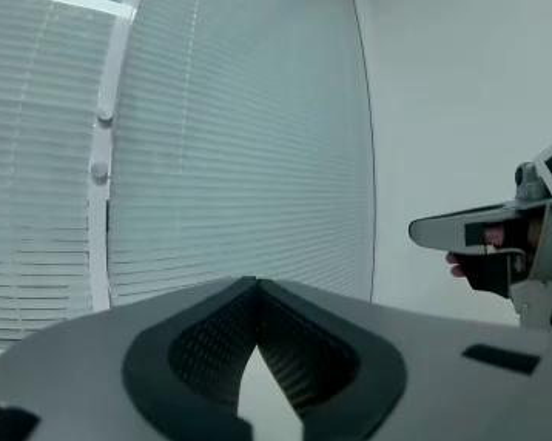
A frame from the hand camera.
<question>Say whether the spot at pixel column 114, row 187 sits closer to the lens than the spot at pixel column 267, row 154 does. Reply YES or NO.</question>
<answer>YES</answer>
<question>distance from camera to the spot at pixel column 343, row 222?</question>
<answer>89.1cm</answer>
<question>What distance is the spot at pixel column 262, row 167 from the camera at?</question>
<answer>59.7cm</answer>
